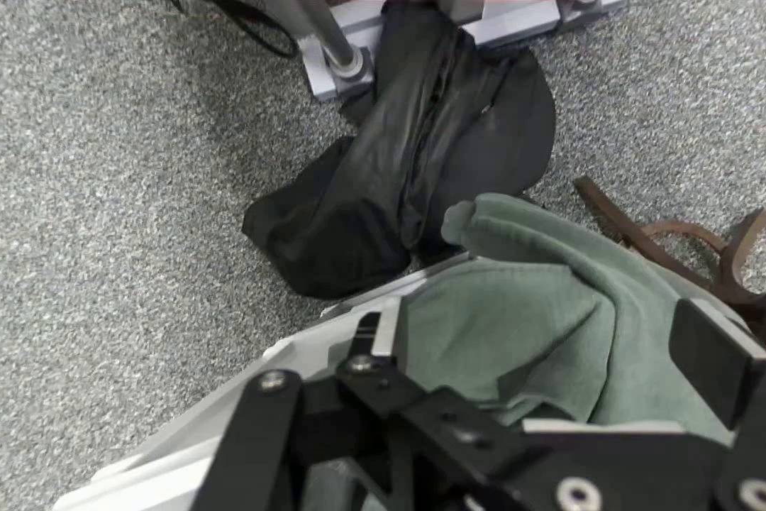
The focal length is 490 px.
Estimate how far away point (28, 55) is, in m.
0.99
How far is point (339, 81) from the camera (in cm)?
88.3
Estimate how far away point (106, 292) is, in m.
1.02
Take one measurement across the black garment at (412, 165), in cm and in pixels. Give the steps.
True size ≈ 55.2 cm
Endpoints: (322, 299), (489, 51)
Size in the image = √((489 − 322)² + (299 − 51)²) = 299 px
